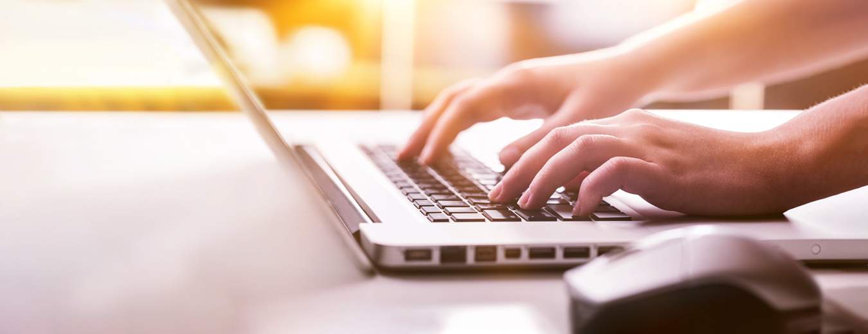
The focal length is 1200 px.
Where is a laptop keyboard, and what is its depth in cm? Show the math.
Position in the image: (470, 192)
Edges: (362, 150), (629, 218)
Apparent span = √((629 - 362)² + (218 - 150)²) = 276 px
Physical span ≈ 16.0 cm
Depth = focal length · physical span / apparent span = 1200 · 16.0 / 276 = 69.6 cm
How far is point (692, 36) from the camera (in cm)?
97.4
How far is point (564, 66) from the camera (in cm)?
94.1
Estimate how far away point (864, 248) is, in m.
0.579
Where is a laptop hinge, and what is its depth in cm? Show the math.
Position in the image: (335, 190)
Edges: (298, 145), (362, 222)
Apparent span = √((362 - 298)² + (222 - 145)²) = 100 px
Physical span ≈ 5.8 cm
Depth = focal length · physical span / apparent span = 1200 · 5.8 / 100 = 69.6 cm
